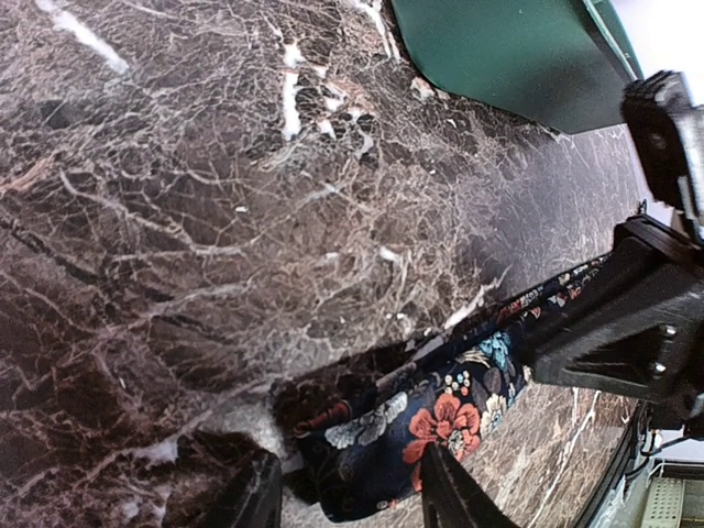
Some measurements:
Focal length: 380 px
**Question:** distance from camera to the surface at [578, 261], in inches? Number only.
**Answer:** 9.9

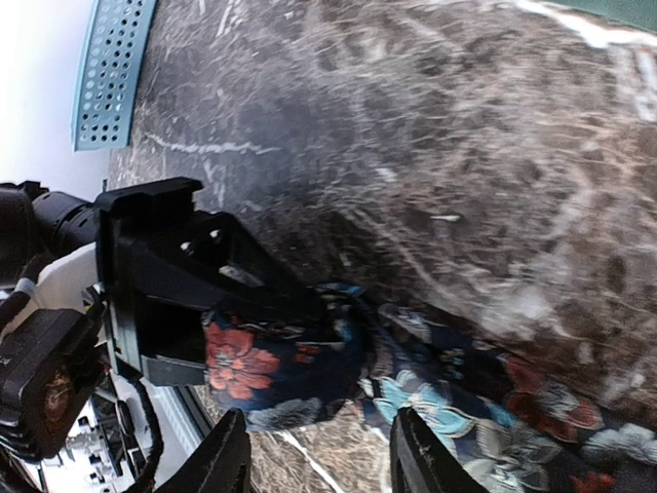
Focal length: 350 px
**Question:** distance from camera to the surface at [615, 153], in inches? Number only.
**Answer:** 2.8

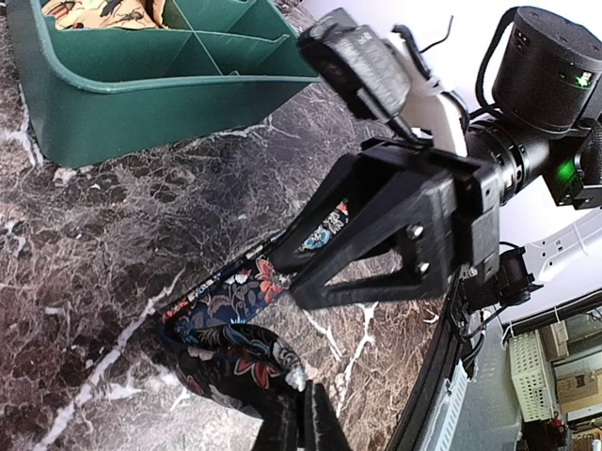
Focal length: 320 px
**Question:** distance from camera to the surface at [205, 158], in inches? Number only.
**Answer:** 9.8

